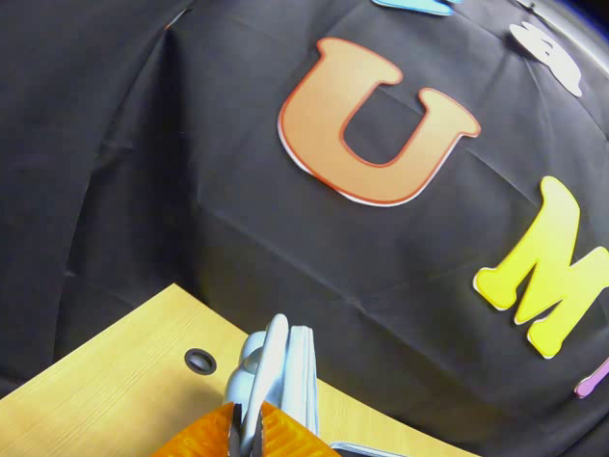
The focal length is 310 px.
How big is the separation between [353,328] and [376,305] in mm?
64

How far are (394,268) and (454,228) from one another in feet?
0.43

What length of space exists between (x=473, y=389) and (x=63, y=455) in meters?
0.71

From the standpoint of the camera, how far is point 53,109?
0.36 metres

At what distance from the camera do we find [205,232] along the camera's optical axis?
521 mm

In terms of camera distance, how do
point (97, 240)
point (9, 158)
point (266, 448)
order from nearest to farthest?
point (266, 448)
point (9, 158)
point (97, 240)

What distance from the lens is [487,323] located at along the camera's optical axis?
48.4cm

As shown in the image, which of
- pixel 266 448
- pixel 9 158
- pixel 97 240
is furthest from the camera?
pixel 97 240

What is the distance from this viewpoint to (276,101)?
1.586 feet

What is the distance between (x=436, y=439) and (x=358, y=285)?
0.53 metres

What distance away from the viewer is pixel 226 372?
417mm

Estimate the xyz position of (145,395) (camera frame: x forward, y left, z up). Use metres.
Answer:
(0.287, 0.190, -0.229)

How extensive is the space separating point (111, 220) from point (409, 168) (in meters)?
0.56

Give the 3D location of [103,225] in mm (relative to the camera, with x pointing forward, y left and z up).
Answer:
(533, 404, 22)

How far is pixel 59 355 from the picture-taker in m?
0.56

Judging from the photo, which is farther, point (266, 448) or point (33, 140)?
point (33, 140)

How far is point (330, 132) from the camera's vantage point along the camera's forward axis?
48.6 centimetres

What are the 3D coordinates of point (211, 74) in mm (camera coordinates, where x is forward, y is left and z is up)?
(456, 143, 308)

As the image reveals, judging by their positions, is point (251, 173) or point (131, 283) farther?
point (131, 283)

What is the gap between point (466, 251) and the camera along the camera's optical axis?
18.93 inches

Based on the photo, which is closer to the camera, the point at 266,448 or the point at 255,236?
the point at 266,448

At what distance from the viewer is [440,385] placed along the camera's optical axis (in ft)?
1.68

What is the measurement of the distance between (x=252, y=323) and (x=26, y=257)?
496 mm
